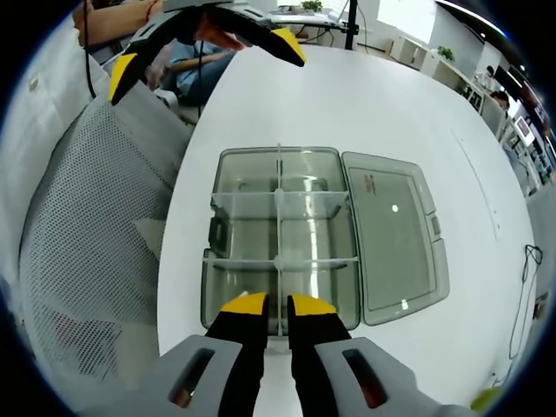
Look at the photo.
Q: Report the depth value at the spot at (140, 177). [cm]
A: 18.9
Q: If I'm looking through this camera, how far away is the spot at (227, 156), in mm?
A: 167
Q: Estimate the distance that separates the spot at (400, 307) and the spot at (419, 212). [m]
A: 0.105
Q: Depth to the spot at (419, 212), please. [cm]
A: 16.0
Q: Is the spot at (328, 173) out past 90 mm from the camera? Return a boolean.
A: True
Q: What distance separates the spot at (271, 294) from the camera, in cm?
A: 15.6
